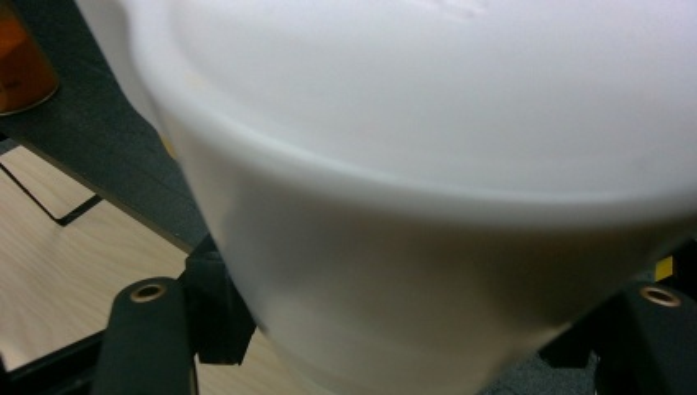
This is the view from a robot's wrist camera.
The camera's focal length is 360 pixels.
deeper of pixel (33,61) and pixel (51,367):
pixel (33,61)
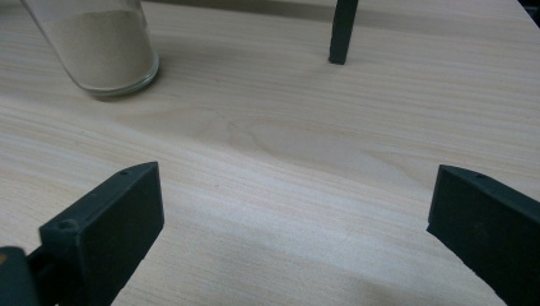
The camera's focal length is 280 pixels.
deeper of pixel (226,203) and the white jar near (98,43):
the white jar near (98,43)
